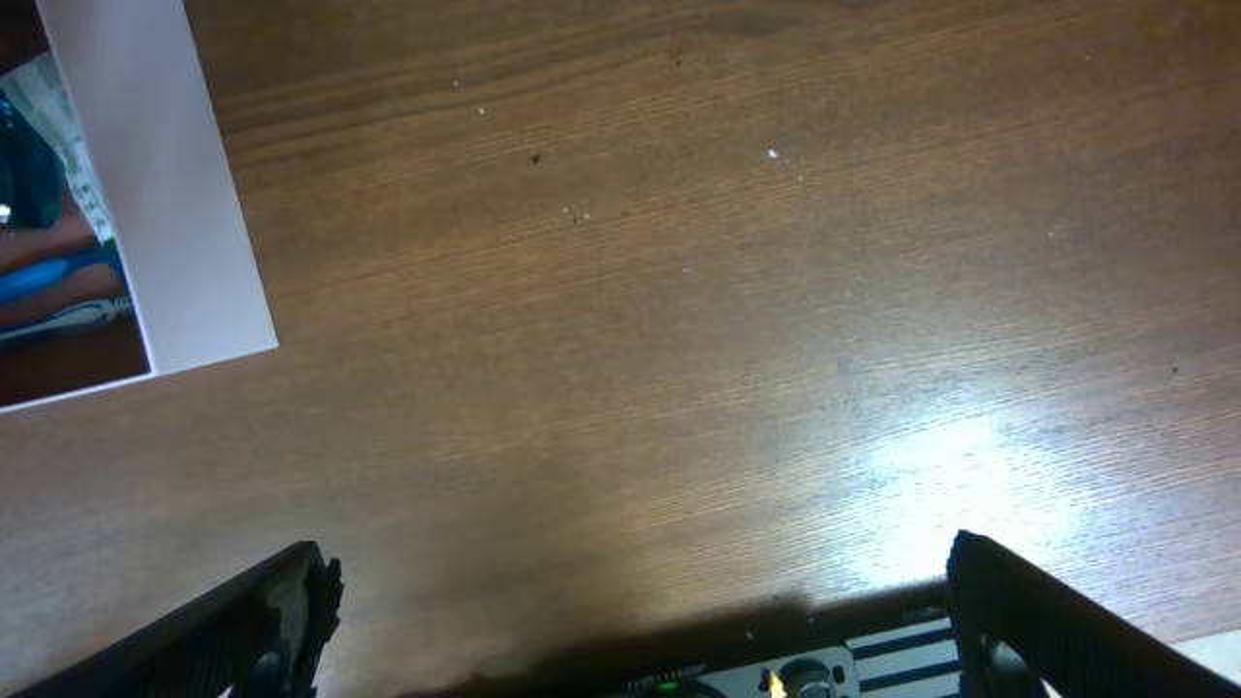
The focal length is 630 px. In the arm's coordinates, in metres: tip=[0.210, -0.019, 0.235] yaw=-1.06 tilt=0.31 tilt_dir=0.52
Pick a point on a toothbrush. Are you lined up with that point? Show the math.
Toothbrush: pixel (92, 313)
Where the gripper would land: (618, 359)
Gap right in the picture ≈ -0.286 m
Gap up in the picture ≈ 0.023 m
Picture right, in the arm's axes = (cos(yaw), sin(yaw)) = (cos(-1.06), sin(-1.06)) = (0.489, -0.872)
Picture up, in the arm's axes = (-sin(yaw), cos(yaw)) = (0.872, 0.489)
Move = gap right × picture right + gap up × picture up = -0.286 × (0.489, -0.872) + 0.023 × (0.872, 0.489) = (-0.120, 0.261) m
Target = tip + move = (0.210, -0.019) + (-0.120, 0.261) = (0.090, 0.242) m
Length of the move = √((-0.120)² + 0.261²) = 0.287 m
Lined up (within 0.02 m)? 0.287 ≥ 0.02, so no
